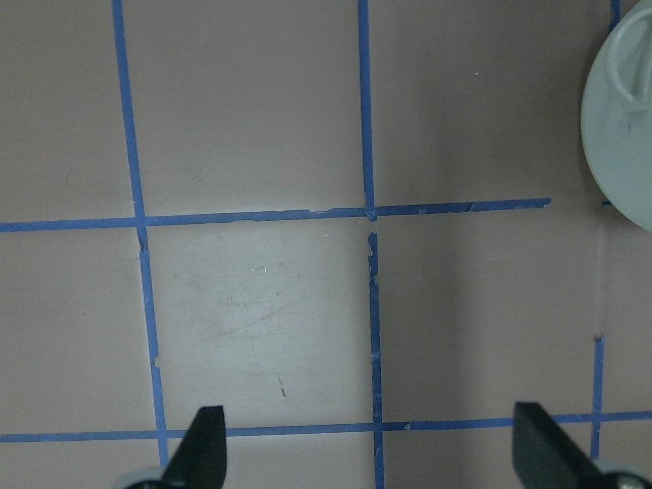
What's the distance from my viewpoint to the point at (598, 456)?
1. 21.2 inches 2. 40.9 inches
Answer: 1
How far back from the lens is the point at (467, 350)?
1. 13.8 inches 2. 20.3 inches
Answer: 2
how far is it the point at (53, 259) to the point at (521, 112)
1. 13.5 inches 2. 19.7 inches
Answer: 2
